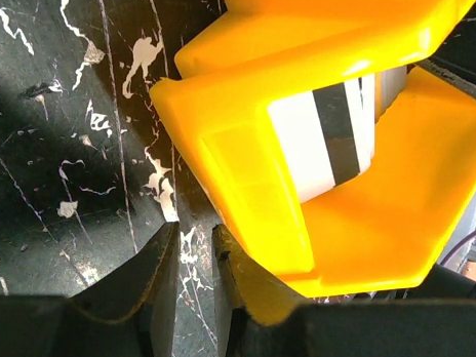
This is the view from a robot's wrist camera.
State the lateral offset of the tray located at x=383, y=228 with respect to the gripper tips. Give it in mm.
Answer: right by 82 mm
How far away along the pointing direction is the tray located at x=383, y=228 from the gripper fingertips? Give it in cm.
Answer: ~1.5 cm
